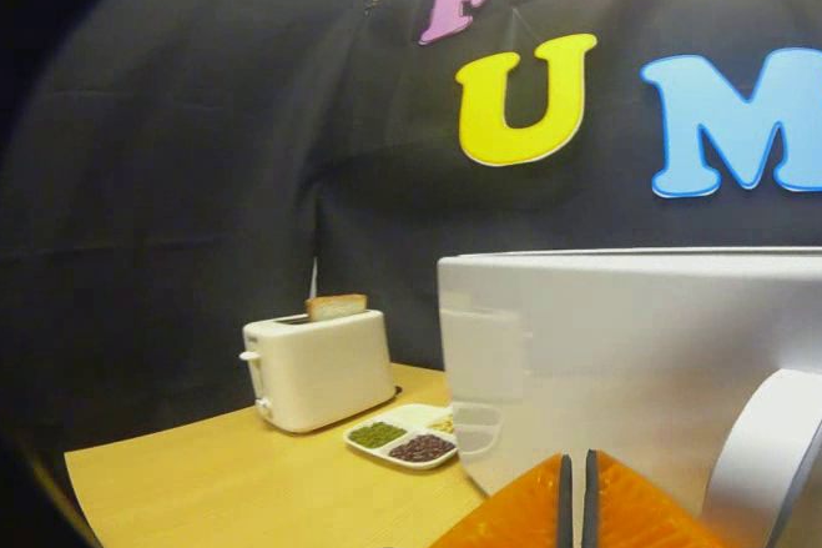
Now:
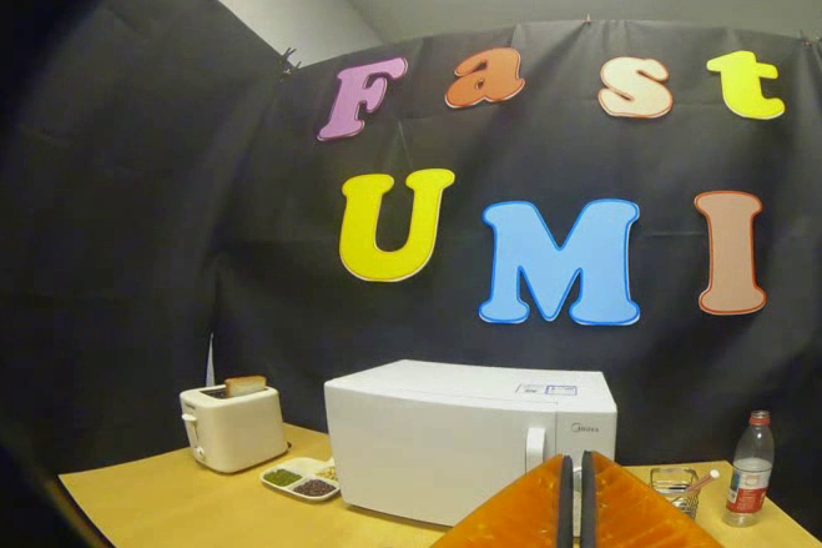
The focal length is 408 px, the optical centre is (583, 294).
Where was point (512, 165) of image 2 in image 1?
[663, 25]
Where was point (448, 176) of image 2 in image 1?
[588, 40]
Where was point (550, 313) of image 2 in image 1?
[749, 179]
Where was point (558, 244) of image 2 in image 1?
[744, 96]
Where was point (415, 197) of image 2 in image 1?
[551, 67]
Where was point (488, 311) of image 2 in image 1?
[664, 183]
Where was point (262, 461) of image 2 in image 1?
[354, 413]
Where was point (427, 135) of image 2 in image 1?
[550, 13]
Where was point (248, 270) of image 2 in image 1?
[350, 189]
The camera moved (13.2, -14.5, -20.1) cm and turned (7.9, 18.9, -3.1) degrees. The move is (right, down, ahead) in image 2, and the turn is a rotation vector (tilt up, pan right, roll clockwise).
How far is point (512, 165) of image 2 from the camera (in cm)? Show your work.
Same point in image 1: (663, 25)
Lens distortion: too large to triangulate
Estimated depth ≈ 87.9 cm
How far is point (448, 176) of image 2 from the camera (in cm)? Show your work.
Same point in image 1: (588, 40)
Lens distortion: too large to triangulate
Estimated depth ≈ 88.3 cm
